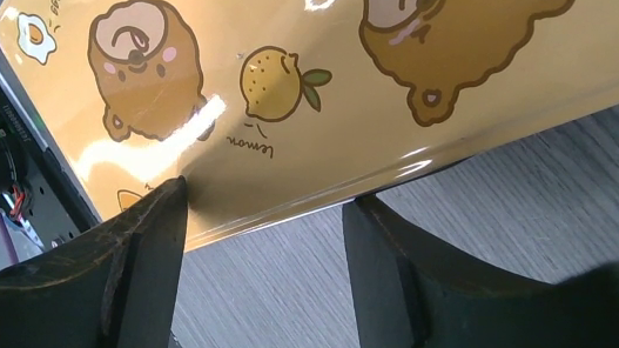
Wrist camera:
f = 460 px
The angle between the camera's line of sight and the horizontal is 49 degrees.
